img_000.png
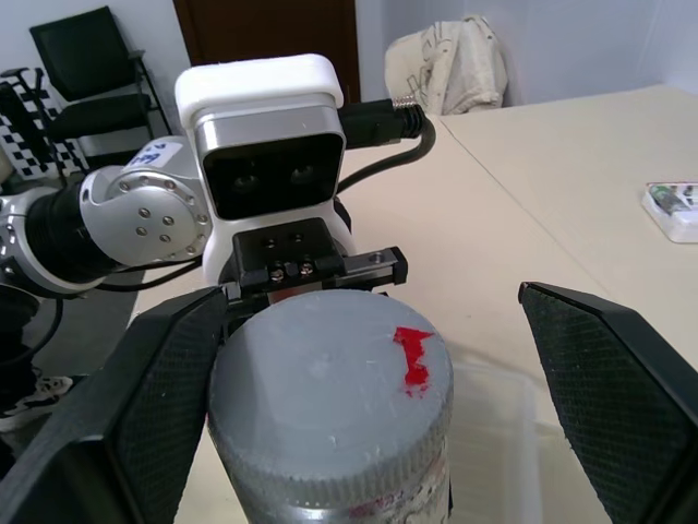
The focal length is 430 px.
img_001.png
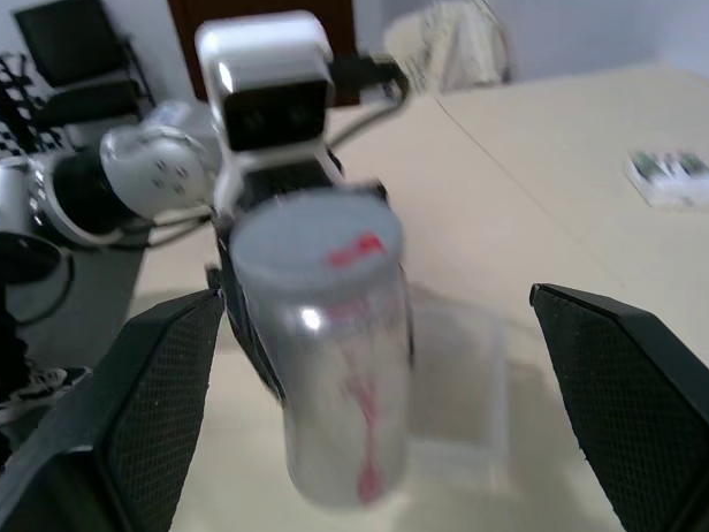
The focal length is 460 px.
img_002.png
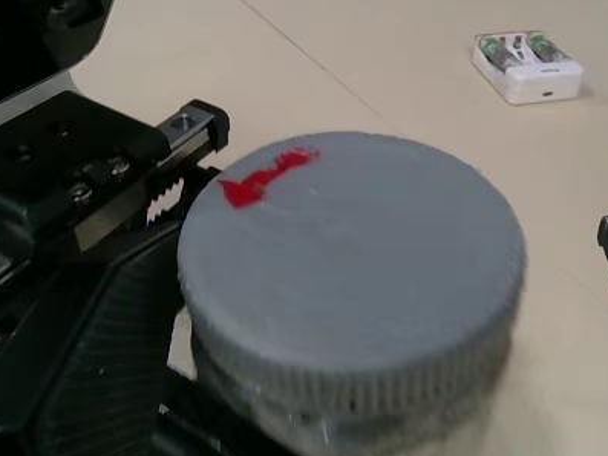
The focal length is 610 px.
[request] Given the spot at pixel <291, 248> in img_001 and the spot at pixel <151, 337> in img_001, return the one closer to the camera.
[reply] the spot at pixel <151, 337> in img_001
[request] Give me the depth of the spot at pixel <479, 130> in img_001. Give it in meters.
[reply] approximately 0.613 m
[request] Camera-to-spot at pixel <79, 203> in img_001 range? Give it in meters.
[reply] approximately 0.270 m
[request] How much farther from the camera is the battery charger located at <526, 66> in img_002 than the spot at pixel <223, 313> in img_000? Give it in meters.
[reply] 0.353 m
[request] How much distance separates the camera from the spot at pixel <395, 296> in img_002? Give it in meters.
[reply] approximately 0.074 m
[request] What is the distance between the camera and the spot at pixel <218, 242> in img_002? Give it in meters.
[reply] approximately 0.084 m
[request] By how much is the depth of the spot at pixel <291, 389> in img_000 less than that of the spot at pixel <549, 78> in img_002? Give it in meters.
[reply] 0.359 m
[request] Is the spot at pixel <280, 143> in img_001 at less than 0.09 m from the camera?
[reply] no
